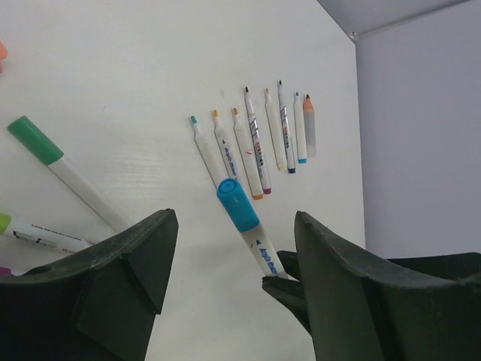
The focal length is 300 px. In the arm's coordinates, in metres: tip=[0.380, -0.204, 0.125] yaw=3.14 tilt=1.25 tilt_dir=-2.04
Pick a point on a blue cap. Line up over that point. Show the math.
Blue cap: at (231, 195)
Going straight down, the gripper lands at: (234, 215)
Offset right in the image ≈ -0.008 m
Offset up in the image ≈ 0.010 m
Image right, in the arm's axes = (cos(yaw), sin(yaw)) = (cos(3.14), sin(3.14)) = (-1.000, 0.002)
Image up, in the arm's axes = (-sin(yaw), cos(yaw)) = (-0.002, -1.000)
Move = offset right × image right + offset up × image up = -0.008 × (-1.000, 0.002) + 0.010 × (-0.002, -1.000) = (0.008, -0.010) m
Goal = tip + move = (0.380, -0.204) + (0.008, -0.010) = (0.388, -0.214) m
Distance to move = √(0.008² + (-0.010)²) = 0.013 m
Lined up to begin with (within 0.02 m)? 0.013 < 0.02, so yes
